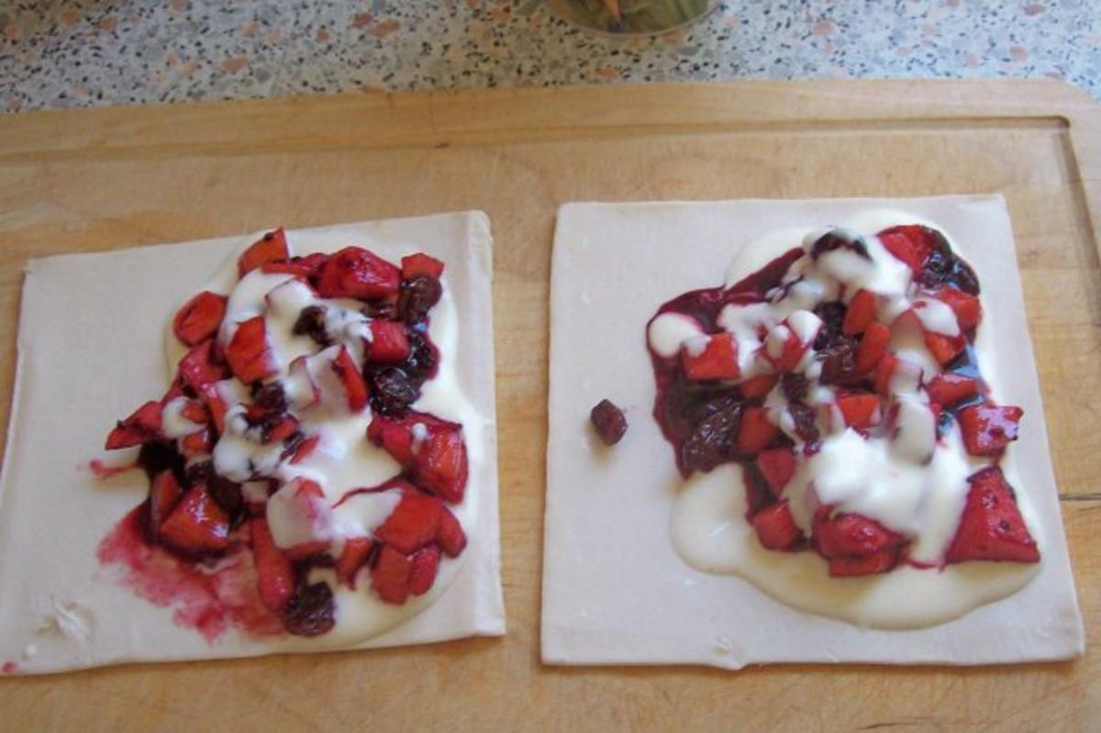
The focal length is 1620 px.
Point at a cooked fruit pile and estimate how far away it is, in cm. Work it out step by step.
Position in the image: (292, 424)
Edge pixels: (282, 232), (302, 632)
Size in the image = sqrt((302 - 282)**2 + (632 - 232)**2) = 400 px
Physical size ~ 9.5 cm
Depth = focal length * physical size / size in the image = 1620 * 9.5 / 400 = 38.5 cm
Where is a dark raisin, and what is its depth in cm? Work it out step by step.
Position in the image: (712, 439)
Edge pixels: (687, 470), (739, 404)
Size in the image = sqrt((739 - 687)**2 + (470 - 404)**2) = 84 px
Physical size ~ 2.0 cm
Depth = focal length * physical size / size in the image = 1620 * 2.0 / 84 = 38.6 cm
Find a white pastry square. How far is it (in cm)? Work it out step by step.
Position in the image: (643, 483)
Edge pixels: (550, 354), (1079, 623)
Size in the image = sqrt((1079 - 550)**2 + (623 - 354)**2) = 593 px
Physical size ~ 14.1 cm
Depth = focal length * physical size / size in the image = 1620 * 14.1 / 593 = 38.5 cm
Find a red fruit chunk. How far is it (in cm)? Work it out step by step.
Position in the image: (270, 567)
Edge pixels: (257, 517), (281, 610)
Size in the image = sqrt((281 - 257)**2 + (610 - 517)**2) = 96 px
Physical size ~ 2.2 cm
Depth = focal length * physical size / size in the image = 1620 * 2.2 / 96 = 37.1 cm
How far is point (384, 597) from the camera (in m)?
0.377
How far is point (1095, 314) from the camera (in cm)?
40.1
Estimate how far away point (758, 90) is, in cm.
43.0
